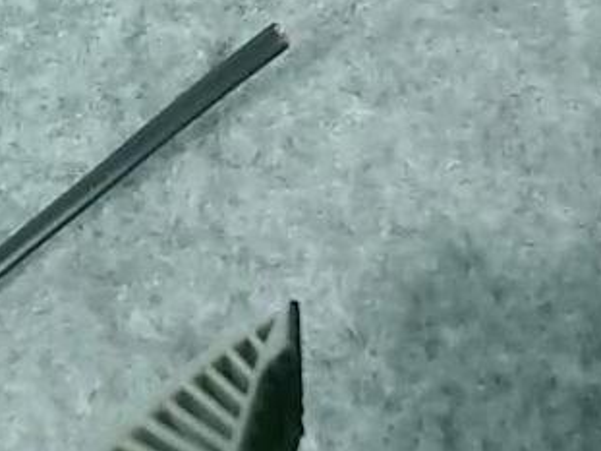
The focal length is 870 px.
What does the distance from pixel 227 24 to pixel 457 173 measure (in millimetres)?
51

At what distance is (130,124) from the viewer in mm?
162

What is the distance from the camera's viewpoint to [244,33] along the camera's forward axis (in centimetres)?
15.8

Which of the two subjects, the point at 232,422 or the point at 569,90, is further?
the point at 569,90

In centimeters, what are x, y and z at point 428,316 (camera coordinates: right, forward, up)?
(2.1, 14.0, -1.5)

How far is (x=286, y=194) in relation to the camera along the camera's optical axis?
151 millimetres

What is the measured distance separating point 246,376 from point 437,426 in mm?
40

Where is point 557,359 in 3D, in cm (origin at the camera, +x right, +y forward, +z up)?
(4.0, 13.3, -2.1)

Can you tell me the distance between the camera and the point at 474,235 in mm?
140

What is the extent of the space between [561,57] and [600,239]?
31 mm

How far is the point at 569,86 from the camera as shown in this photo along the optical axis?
0.455 feet

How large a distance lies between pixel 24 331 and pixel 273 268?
4.7 centimetres

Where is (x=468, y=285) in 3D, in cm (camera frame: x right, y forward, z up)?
(2.7, 13.9, -1.0)

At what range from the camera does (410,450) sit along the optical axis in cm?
13.7

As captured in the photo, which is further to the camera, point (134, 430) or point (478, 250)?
point (478, 250)

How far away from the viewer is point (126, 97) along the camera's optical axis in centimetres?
16.3

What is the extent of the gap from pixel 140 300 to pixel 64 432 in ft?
0.083

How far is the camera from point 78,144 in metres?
0.165

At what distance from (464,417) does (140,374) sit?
0.056m

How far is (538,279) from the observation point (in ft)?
0.444

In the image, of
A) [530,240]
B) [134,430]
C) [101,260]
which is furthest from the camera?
[101,260]

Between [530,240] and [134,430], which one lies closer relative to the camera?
[134,430]

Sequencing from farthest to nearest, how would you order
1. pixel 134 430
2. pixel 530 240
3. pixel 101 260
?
pixel 101 260
pixel 530 240
pixel 134 430
